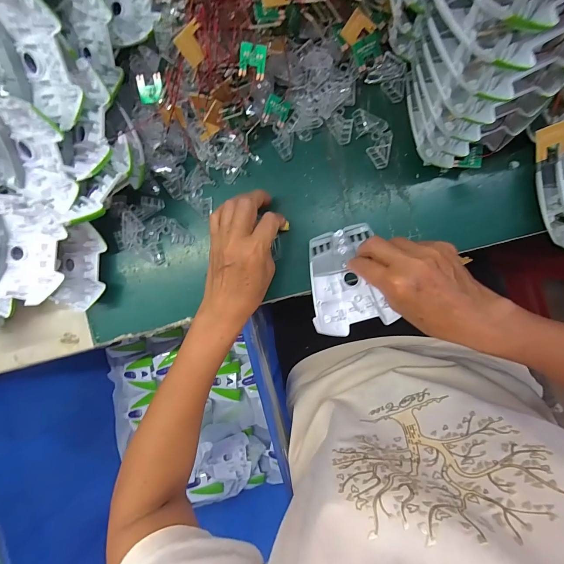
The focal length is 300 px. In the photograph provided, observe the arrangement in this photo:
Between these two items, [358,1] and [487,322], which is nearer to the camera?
[487,322]

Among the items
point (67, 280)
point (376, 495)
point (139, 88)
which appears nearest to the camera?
point (376, 495)

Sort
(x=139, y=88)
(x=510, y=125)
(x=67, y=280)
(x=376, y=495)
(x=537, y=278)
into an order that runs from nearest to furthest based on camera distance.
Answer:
(x=376, y=495) < (x=510, y=125) < (x=139, y=88) < (x=67, y=280) < (x=537, y=278)

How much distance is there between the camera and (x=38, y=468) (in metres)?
0.564

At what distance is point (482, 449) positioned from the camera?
0.254 meters

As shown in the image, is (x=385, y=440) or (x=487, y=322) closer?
(x=487, y=322)

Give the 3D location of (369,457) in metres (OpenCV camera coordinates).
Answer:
(0.079, 0.157, 0.275)

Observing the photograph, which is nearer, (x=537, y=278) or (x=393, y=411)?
(x=393, y=411)

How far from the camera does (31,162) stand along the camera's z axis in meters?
0.302

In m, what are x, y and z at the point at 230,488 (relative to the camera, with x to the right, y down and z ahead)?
(-0.125, 0.503, 0.750)

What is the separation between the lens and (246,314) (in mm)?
316

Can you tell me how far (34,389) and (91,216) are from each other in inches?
19.90

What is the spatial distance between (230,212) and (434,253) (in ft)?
0.620

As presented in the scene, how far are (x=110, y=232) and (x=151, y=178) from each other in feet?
0.264

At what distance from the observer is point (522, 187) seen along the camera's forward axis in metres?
0.324

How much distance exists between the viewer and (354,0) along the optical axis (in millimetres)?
291

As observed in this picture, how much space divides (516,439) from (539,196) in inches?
9.34

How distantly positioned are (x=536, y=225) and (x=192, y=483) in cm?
85.0

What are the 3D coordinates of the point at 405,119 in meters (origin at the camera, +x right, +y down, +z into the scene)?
(0.134, -0.177, 0.326)

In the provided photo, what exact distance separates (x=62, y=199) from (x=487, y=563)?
1.449ft

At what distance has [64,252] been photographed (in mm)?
370

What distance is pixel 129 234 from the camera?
0.355 m

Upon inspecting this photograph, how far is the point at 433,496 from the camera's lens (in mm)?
221
